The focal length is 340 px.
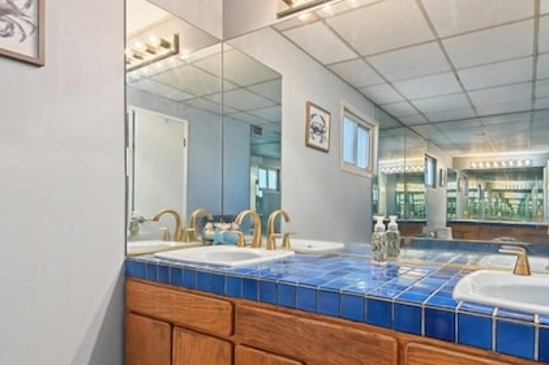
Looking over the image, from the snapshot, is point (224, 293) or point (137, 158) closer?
point (224, 293)

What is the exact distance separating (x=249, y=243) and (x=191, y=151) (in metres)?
0.67

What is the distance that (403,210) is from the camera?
1.52 metres

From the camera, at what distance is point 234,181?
7.43ft

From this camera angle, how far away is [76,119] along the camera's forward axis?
64.3 inches

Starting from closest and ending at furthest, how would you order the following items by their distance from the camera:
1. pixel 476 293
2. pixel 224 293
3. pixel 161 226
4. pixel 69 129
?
pixel 476 293 < pixel 224 293 < pixel 69 129 < pixel 161 226

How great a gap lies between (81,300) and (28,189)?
51 centimetres

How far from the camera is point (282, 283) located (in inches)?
43.8

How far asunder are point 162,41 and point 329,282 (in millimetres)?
1674

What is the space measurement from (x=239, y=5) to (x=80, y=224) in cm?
156

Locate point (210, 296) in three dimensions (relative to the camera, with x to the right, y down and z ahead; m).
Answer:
(-0.24, 0.45, 1.34)

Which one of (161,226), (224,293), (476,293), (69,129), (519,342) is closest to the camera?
(519,342)

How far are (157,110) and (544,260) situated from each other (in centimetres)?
199

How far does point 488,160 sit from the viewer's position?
1.27 m

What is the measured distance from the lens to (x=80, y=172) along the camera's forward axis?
5.34ft

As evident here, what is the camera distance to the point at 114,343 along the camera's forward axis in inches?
66.6

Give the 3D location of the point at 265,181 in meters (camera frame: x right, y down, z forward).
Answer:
(-0.04, 0.00, 2.13)

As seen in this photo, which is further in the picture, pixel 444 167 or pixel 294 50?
pixel 294 50

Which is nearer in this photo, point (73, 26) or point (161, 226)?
point (73, 26)

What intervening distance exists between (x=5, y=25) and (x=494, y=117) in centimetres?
191

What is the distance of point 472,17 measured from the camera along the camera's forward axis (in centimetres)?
137

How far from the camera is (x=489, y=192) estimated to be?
126cm

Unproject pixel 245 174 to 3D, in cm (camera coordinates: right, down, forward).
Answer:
(-16, -5, 222)
